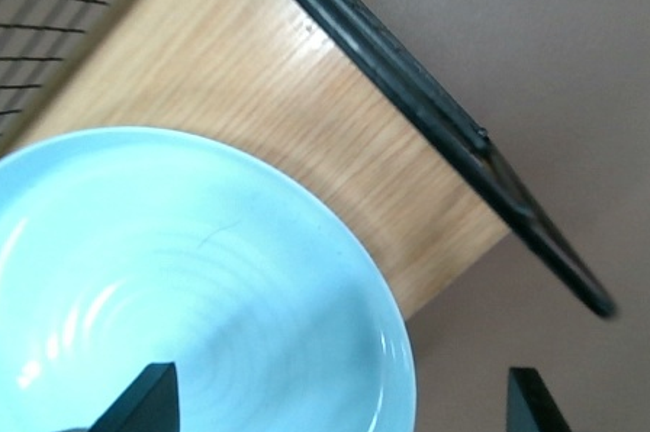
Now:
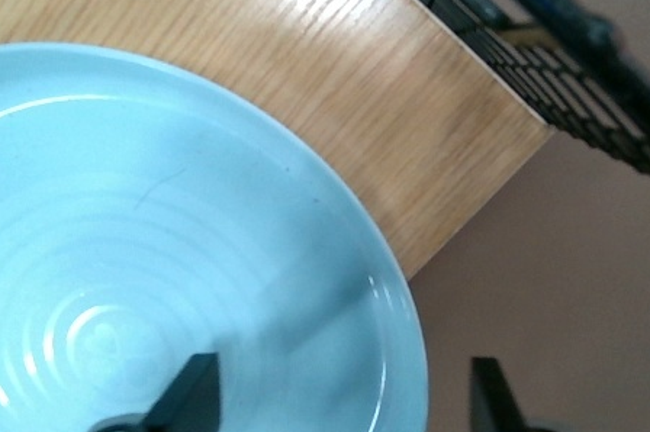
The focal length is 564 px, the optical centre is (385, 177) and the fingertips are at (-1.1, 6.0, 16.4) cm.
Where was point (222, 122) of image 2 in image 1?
[271, 188]
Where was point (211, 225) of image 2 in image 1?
[255, 267]
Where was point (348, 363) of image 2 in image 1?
[353, 383]
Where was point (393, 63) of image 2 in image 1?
[407, 153]
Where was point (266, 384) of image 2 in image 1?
[287, 393]
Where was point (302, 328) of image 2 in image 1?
[320, 351]
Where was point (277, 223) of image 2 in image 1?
[307, 269]
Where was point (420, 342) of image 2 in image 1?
[411, 372]
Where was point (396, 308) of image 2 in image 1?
[394, 342]
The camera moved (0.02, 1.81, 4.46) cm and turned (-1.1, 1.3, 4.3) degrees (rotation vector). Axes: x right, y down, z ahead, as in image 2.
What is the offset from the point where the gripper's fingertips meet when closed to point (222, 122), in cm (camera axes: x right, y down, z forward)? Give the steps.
Same point in image 1: (271, 188)
Lens distortion: small
Without the rotation = (271, 188) rotated by (1.1, -1.3, -4.3) degrees = (258, 186)
Shift in y = 186 - 122 = 64 px
Pixels from centre = 186 - 177 = 9 px
Depth = (focal length * move down - pixels from centre * move ahead) / shift = (564 * 1.81 - 9 * 4.46) / 64 = (1020.84 - 40.14) / 64 = 980.7 / 64 = 15.3 cm
Right of the camera = (x - centre x) * depth / focal length = (222 - 385) * 15.3 / 564 = -4.4 cm
Down from the camera = (y - centre y) * depth / focal length = (122 - 177) * 15.3 / 564 = -1.5 cm
From the fingertips = (right, down, depth) - fingertips = (-4.4, -1.5, 15.3) - (-1.1, 6.0, 16.4) = (-3.3, -7.5, -1.1) cm
Would closing now pinch that exact spot? no
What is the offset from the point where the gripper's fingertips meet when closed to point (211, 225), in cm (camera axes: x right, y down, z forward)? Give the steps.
Same point in image 1: (255, 267)
Lens distortion: small
Without the rotation = (255, 267) rotated by (1.1, -1.3, -4.3) degrees = (249, 266)
Shift in y = 266 - 225 = 41 px
Pixels from centre = 266 - 177 = 89 px
Depth = (focal length * move down - pixels from centre * move ahead) / shift = (564 * 1.81 - 89 * 4.46) / 41 = (1020.84 - 396.94) / 41 = 623.9 / 41 = 15.2 cm
Right of the camera = (x - centre x) * depth / focal length = (211 - 385) * 15.2 / 564 = -4.7 cm
Down from the camera = (y - centre y) * depth / focal length = (225 - 177) * 15.2 / 564 = 1.3 cm
From the fingertips = (right, down, depth) - fingertips = (-4.7, 1.3, 15.2) - (-1.1, 6.0, 16.4) = (-3.6, -4.7, -1.2) cm
Would closing now pinch that exact spot? no
